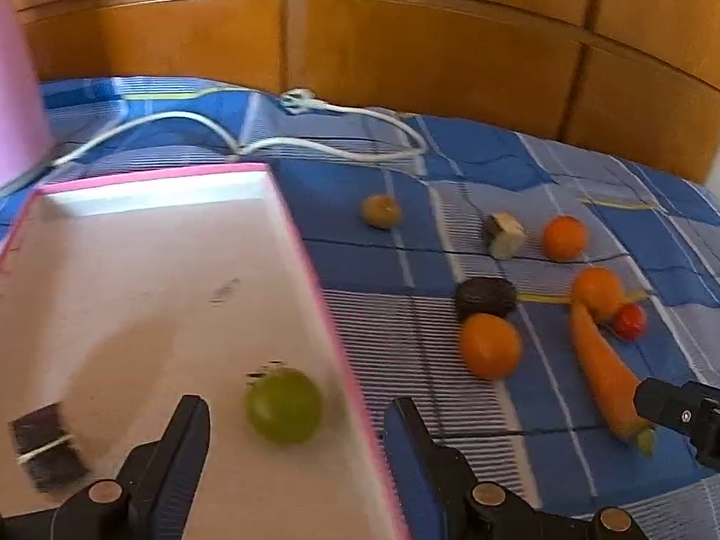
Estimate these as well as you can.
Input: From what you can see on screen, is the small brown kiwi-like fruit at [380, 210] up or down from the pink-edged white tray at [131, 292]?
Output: up
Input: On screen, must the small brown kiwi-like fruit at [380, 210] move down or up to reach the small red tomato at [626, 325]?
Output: down
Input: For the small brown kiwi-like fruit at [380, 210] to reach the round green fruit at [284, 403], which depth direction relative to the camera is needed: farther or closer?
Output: closer
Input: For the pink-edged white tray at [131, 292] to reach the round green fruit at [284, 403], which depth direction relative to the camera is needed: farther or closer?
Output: closer
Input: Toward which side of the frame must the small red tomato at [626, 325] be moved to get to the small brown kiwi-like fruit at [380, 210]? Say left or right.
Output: left
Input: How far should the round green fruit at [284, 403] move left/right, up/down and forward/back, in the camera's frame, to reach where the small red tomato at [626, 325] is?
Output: right 9.1 in / up 0.9 in / forward 2.5 in
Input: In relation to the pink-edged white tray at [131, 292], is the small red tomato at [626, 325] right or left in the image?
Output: right
